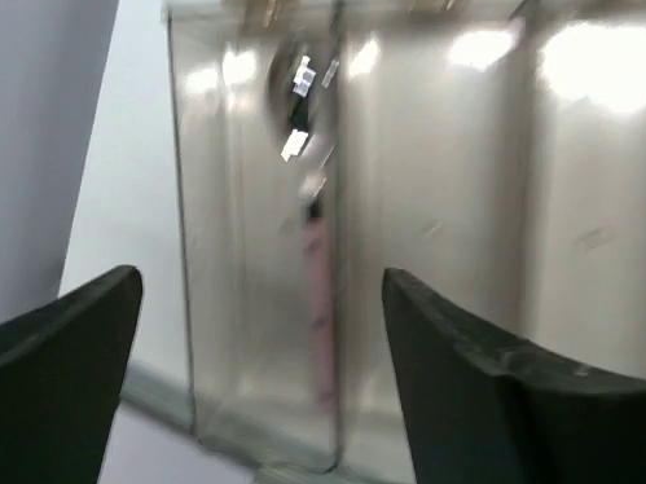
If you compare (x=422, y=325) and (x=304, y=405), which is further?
(x=304, y=405)

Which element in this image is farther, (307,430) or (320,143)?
(307,430)

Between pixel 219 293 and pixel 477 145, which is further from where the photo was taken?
pixel 219 293

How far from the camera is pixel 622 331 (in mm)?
271

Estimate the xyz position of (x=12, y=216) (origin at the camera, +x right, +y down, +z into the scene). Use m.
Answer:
(-0.203, -0.016, 0.314)

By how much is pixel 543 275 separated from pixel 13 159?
0.31 m

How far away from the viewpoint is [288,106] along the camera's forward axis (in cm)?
28.0

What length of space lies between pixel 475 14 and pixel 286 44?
0.318ft

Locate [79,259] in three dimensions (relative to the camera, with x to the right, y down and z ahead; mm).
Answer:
(-165, 12, 331)

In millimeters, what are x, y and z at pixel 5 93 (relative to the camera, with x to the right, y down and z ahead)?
(-182, -85, 272)

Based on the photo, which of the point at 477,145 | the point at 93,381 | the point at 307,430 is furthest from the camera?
the point at 307,430

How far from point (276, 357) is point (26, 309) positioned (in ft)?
0.64

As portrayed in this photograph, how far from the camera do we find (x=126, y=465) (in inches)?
14.04

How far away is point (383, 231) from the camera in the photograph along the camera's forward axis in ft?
0.93

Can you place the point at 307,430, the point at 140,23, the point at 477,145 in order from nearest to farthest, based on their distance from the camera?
1. the point at 477,145
2. the point at 140,23
3. the point at 307,430

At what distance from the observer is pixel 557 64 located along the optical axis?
250 mm

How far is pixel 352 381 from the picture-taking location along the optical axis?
1.007 feet

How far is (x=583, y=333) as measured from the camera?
27.5 cm

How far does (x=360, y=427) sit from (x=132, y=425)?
6.32 inches

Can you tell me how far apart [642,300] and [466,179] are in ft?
0.34

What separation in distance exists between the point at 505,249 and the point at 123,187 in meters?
0.23

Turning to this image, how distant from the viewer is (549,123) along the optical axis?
0.841 feet

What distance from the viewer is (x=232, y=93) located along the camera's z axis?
0.28 metres
